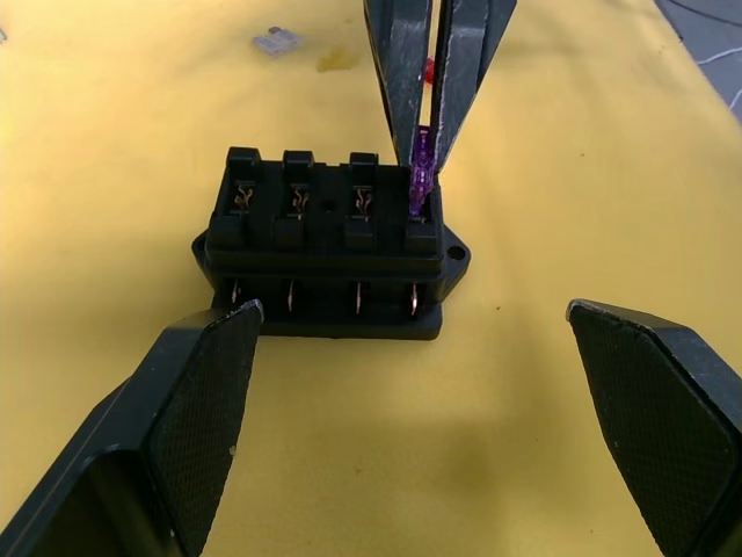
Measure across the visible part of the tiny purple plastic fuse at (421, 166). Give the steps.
Physical span ~ 2.0 cm
Edge pixels: (421, 125), (421, 211)
Apparent span = 211 - 125 = 86 px
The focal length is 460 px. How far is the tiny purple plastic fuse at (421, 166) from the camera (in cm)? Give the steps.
Depth = focal length * physical span / apparent span = 460 * 2.0 / 86 = 10.7 cm
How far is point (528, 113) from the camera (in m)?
0.177
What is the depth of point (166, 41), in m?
0.193
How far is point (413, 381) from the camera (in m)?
0.119
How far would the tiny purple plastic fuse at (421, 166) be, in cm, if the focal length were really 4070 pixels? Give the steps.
Depth = focal length * physical span / apparent span = 4070 * 2.0 / 86 = 94.7 cm
